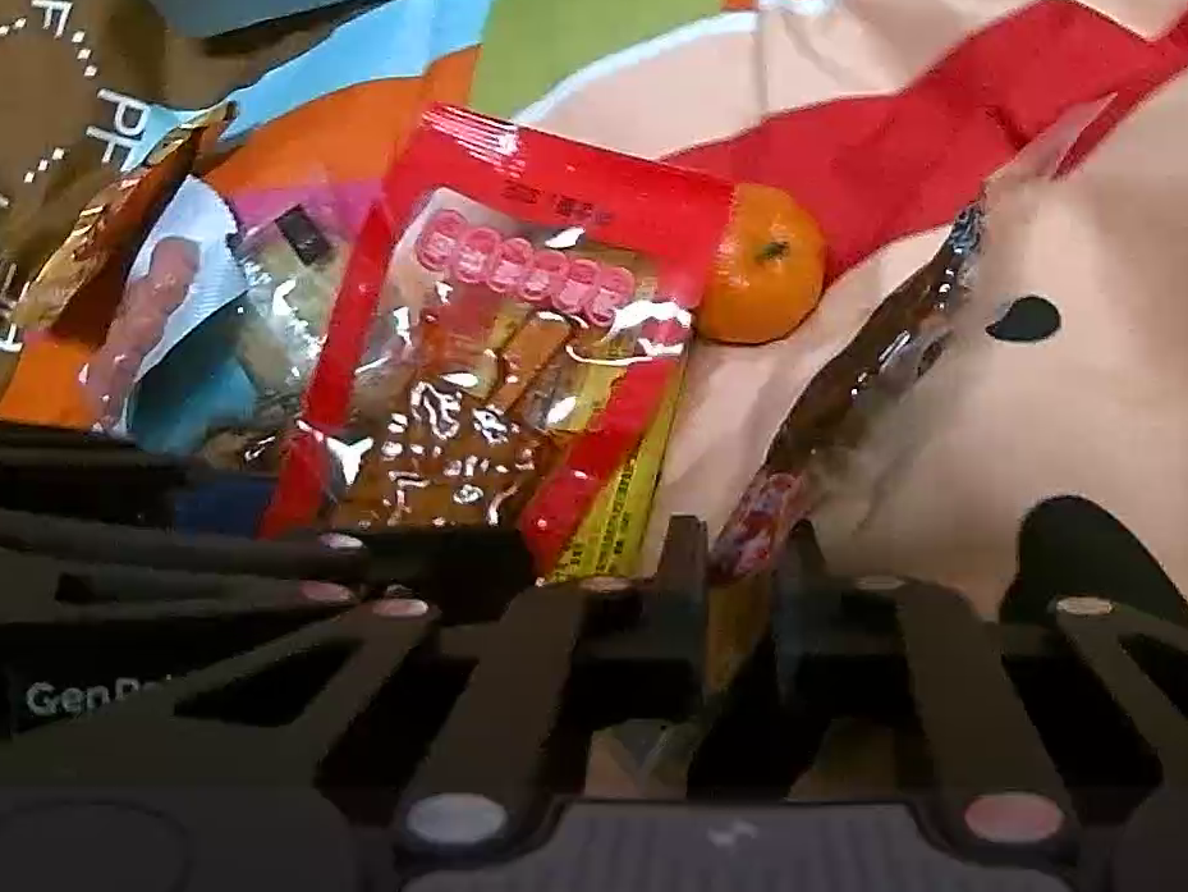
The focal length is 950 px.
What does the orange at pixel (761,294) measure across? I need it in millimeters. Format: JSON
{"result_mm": 25}
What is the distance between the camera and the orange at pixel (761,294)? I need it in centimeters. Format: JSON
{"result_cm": 20.5}
